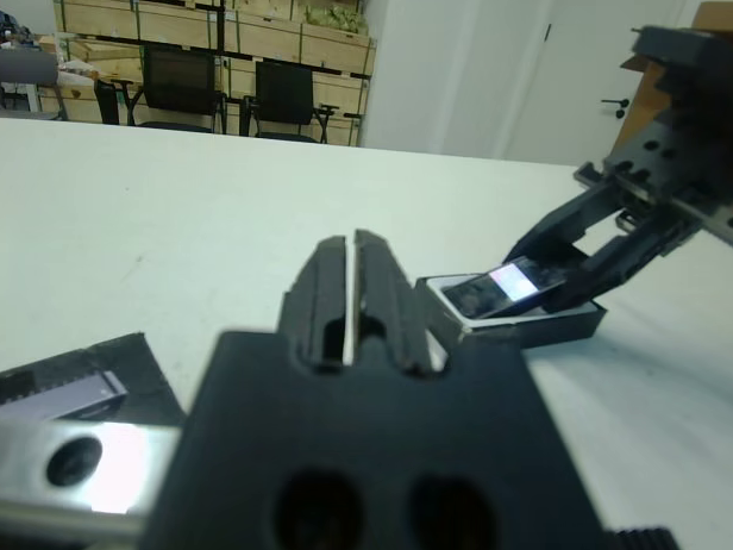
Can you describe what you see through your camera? I see my dark gripper over a white table, with another robot arm on the right holding a phone-like device at an open box, a dark flat item on the left, and black chairs and wooden crates in the background.
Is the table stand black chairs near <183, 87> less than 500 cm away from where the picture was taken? yes
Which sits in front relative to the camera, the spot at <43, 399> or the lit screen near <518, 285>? Looks like the spot at <43, 399>.
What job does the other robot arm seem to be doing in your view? The other arm seems to be putting a phone-like device into an open box or taking it out.
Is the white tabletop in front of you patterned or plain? The white tabletop is plain, with only a few faint marks on it.
